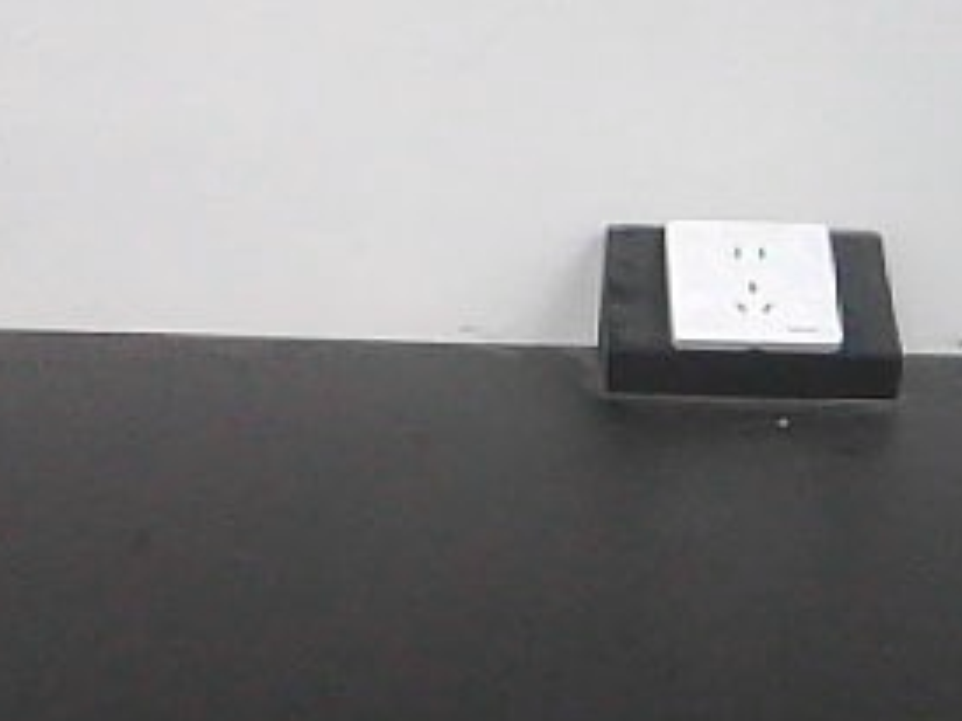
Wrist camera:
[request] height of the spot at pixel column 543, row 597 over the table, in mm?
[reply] 0 mm
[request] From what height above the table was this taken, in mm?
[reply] 256 mm
